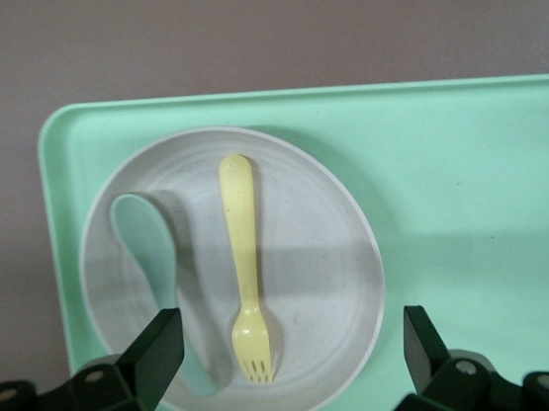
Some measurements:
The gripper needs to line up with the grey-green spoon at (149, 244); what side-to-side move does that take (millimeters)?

Maybe 99 millimeters left.

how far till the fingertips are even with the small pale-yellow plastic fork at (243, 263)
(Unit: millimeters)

Roughly 86 millimeters ahead of the tips.

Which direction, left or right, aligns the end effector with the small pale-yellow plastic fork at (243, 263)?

Left, judging by the image.

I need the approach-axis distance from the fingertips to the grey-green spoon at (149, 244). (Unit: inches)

Something like 3.4 inches.

